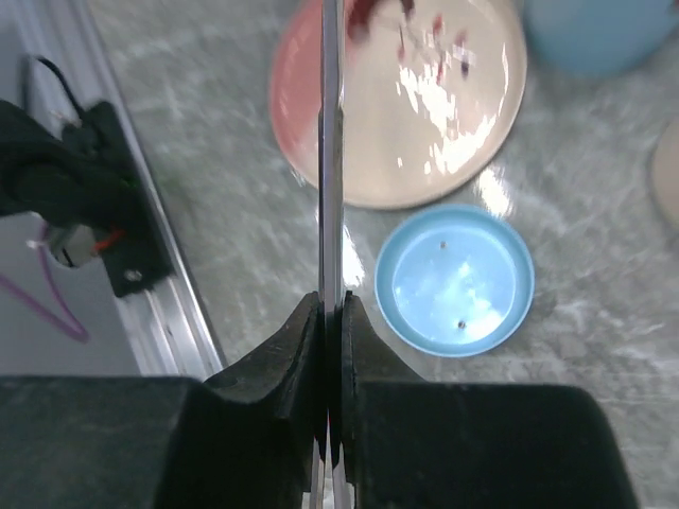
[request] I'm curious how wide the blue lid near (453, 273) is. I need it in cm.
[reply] Approx. 11.3 cm
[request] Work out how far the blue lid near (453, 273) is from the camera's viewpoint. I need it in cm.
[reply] Approx. 32.4 cm
